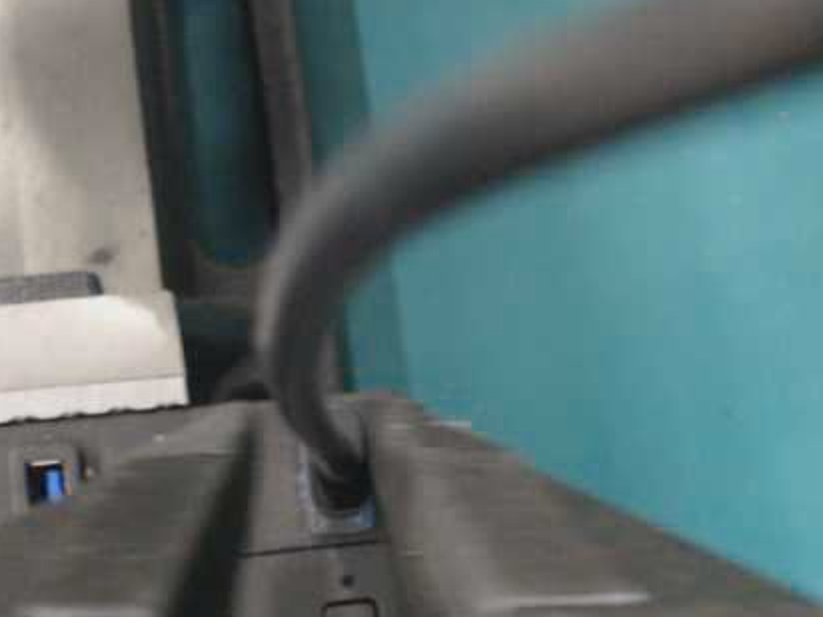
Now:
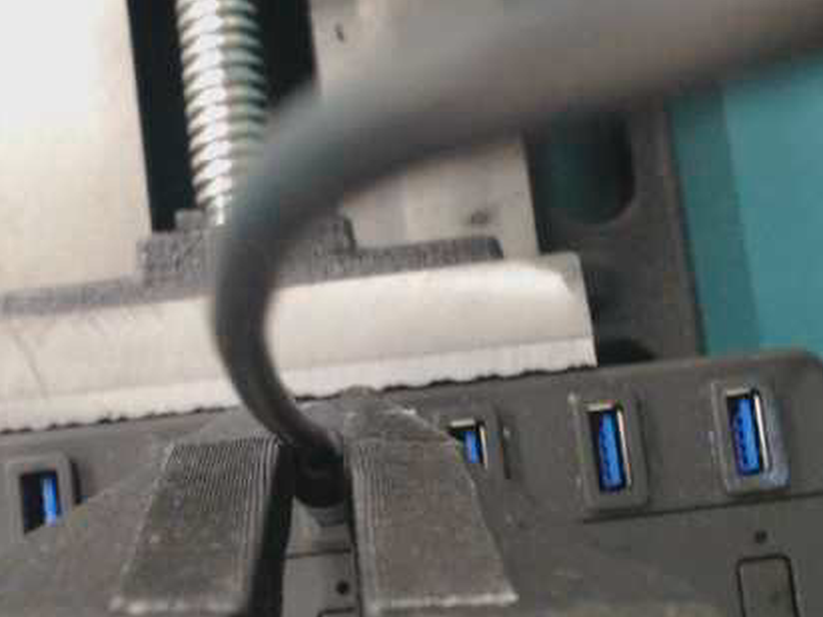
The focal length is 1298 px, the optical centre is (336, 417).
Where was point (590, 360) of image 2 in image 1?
[180, 399]
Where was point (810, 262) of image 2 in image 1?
[457, 313]
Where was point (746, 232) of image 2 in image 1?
[395, 282]
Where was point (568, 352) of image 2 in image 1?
[157, 391]
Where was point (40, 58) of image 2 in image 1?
out of view
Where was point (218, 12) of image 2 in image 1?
out of view
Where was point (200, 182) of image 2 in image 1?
out of view
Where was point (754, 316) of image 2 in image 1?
[401, 365]
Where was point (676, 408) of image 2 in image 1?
[267, 450]
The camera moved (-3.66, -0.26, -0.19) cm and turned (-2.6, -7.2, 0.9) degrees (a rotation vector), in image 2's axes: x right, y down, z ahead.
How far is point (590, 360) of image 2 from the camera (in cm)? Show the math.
Match in image 1: (180, 399)
Lens distortion: small
Corrected for the turn = (180, 399) rotated by (2.6, 7.2, -0.9) degrees = (343, 341)
Parallax in x = 343 - 590 = -247 px
Pixels from centre = 343 - 336 = 7 px
Depth = (focal length * move right - pixels from centre * move ahead) / parallax = (1298 * (-3.66) - 7 * (-0.19)) / (-247) = (-4750.68 - (-1.33)) / (-247) = -4749.35 / (-247) = 19.2 cm
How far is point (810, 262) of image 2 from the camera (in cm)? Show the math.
Match in image 1: (457, 313)
Lens distortion: small
Corrected for the turn = (457, 313) rotated by (2.6, 7.2, -0.9) degrees = (623, 247)
Parallax in x = 623 - 810 = -187 px
Pixels from centre = 623 - 336 = 287 px
Depth = (focal length * move right - pixels from centre * move ahead) / parallax = (1298 * (-3.66) - 287 * (-0.19)) / (-187) = (-4750.68 - (-54.53)) / (-187) = -4696.15 / (-187) = 25.1 cm
